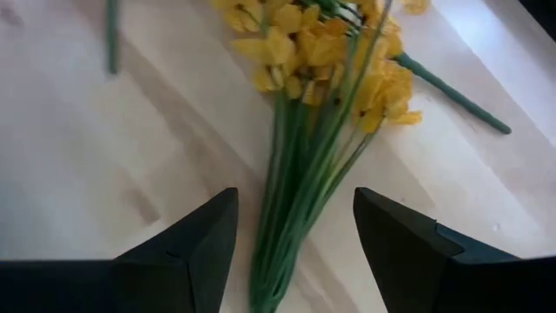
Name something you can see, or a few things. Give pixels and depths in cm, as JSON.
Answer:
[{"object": "loose yellow sprig", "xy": [314, 104], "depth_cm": 15.0}]

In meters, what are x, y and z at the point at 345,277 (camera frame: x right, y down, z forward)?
(0.040, 0.071, 0.161)

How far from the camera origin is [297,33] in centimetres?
15.0

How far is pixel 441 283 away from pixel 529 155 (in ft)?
0.57

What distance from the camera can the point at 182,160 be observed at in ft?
0.54

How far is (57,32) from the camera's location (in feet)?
0.55

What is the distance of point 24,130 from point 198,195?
106 millimetres

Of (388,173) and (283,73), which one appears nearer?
(283,73)

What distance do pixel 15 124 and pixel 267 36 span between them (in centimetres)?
15.3

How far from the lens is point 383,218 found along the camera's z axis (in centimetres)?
8.3

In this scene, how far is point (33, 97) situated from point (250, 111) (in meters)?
0.13

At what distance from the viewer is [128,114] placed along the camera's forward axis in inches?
6.50

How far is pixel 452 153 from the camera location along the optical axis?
175 mm

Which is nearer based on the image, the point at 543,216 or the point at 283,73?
the point at 283,73

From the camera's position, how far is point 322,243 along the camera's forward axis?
16.3 cm

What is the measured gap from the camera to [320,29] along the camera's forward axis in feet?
0.49

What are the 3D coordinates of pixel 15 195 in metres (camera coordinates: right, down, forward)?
(-0.145, 0.023, 0.155)

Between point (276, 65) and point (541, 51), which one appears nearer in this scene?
point (276, 65)
